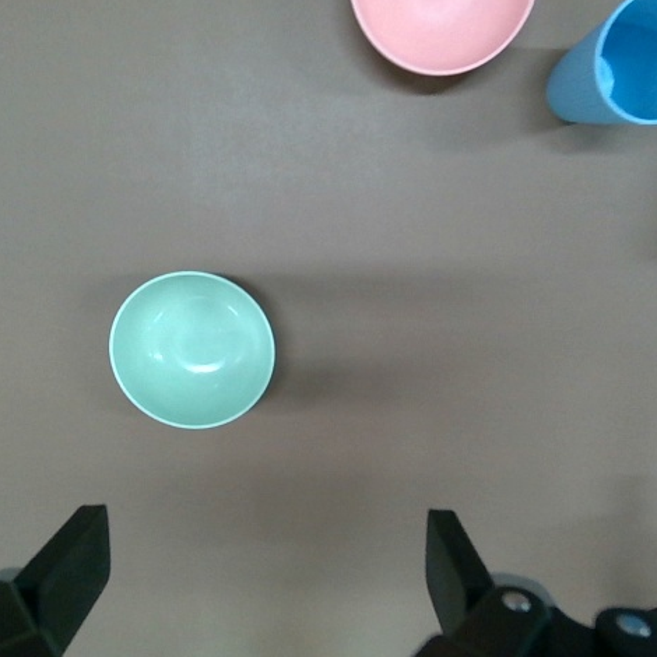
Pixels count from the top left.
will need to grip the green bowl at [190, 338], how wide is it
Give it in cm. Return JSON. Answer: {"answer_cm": 13.9}
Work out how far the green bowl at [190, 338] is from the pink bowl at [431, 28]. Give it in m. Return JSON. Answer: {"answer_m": 0.326}
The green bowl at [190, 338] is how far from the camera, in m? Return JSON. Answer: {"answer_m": 0.490}
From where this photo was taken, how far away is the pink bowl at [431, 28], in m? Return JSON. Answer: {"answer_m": 0.422}
